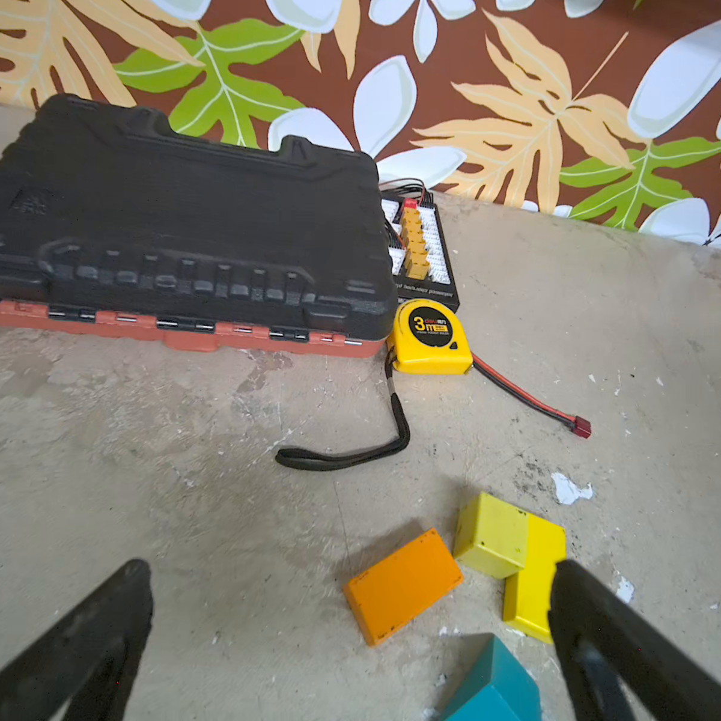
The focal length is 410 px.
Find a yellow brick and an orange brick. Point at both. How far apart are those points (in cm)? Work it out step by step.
Yellow brick: pixel (532, 586), depth ~ 21.9 cm
Orange brick: pixel (403, 586), depth ~ 20.6 cm
Offset in the image plane ~ 7.2 cm
Depth offset = 21.9 - 20.6 = 1.3 cm
Straight-line distance = sqrt(offset in the image plane**2 + depth offset**2) = sqrt(7.2**2 + 1.3**2) = 7.3 cm
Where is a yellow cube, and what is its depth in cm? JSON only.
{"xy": [492, 533], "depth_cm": 21.6}
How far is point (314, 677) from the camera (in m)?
0.19
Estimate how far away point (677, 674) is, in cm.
6.3
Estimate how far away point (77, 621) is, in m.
0.07
